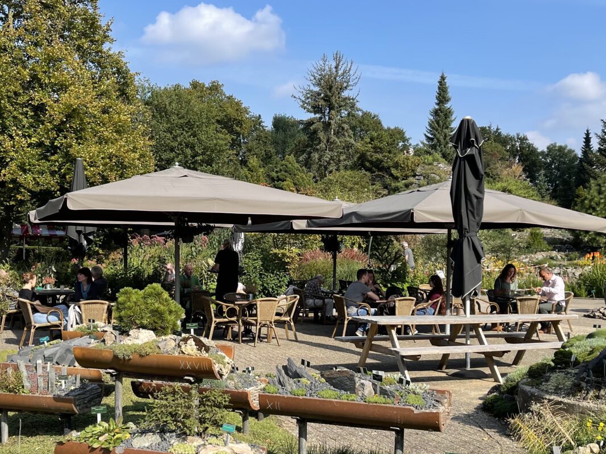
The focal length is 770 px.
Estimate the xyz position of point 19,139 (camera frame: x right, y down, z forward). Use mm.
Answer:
(-6776, -2071, 18292)

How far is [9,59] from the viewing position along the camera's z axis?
19148 mm

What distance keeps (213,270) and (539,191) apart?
151 ft

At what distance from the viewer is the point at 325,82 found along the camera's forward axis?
48.0 metres

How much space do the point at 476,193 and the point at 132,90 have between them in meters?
17.5

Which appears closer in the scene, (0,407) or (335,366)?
(0,407)

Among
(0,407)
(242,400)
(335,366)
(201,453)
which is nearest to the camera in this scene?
(201,453)

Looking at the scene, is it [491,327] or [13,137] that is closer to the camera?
[491,327]

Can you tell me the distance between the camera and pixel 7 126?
18448 mm

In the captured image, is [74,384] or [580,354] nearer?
[74,384]

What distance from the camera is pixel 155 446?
4.34 meters

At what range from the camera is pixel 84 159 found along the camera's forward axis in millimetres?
19029

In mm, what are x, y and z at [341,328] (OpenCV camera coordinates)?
(686, 1820, 13603)

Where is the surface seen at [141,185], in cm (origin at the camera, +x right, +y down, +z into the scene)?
(-192, -48, 911)

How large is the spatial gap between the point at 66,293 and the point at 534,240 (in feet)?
74.3

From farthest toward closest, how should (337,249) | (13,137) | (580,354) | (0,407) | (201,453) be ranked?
(13,137), (337,249), (580,354), (0,407), (201,453)

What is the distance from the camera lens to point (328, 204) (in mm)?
9406

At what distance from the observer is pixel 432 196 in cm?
959

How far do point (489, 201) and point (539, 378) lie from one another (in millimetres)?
3120

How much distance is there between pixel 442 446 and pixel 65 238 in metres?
20.4

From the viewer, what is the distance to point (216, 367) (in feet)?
16.1

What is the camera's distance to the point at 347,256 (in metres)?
20.8

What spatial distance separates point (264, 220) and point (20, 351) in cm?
507
